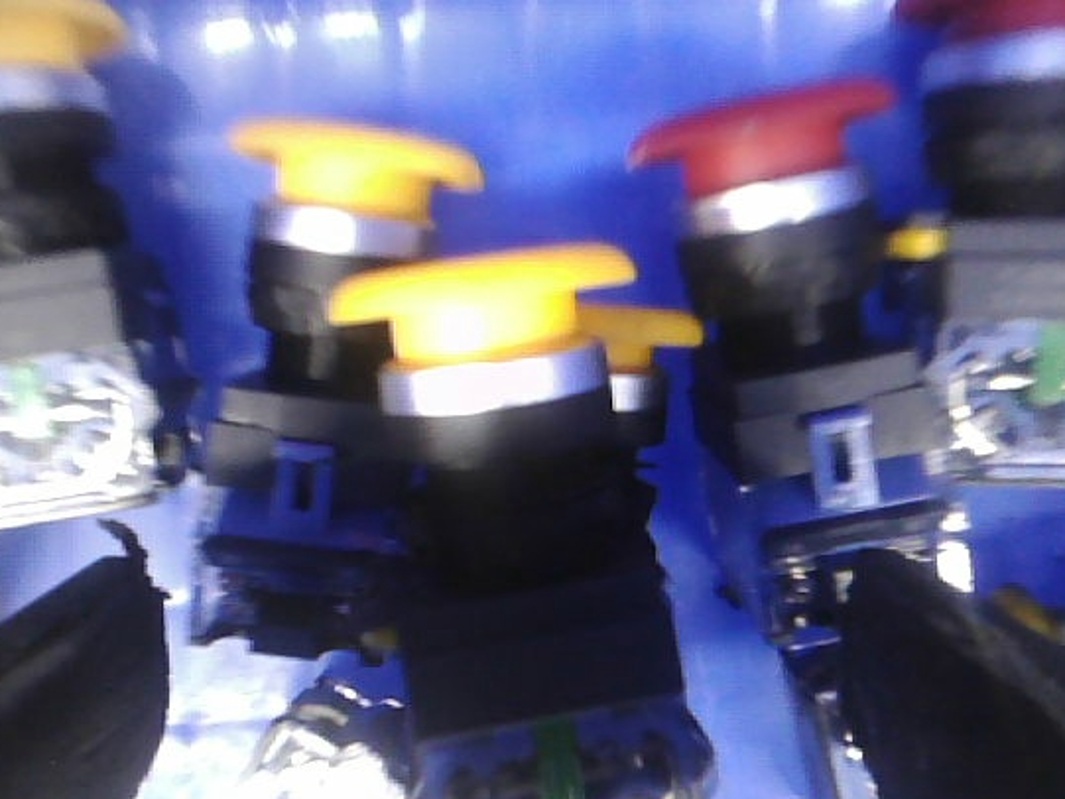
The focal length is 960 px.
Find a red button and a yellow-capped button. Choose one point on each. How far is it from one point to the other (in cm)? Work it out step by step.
Red button: at (780, 134), depth: about 13.5 cm
Yellow-capped button: at (365, 170), depth: about 13.4 cm
Offset across the image: about 5.8 cm
Depth offset = 13.5 - 13.4 = 0.1 cm
Total distance = sqrt(offset across the image^2 + depth offset^2) = sqrt(5.8^2 + 0.1^2) = 5.8 cm
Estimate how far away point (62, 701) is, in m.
0.082
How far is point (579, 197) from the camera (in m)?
0.167
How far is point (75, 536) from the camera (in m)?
0.172
